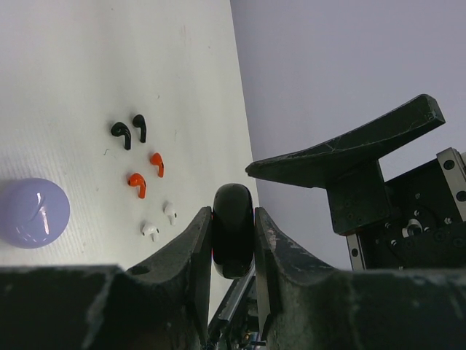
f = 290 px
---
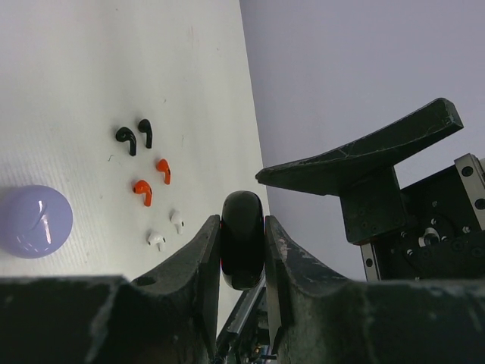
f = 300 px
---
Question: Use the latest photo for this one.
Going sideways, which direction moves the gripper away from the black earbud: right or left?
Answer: right

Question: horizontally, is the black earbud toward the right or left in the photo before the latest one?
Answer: left

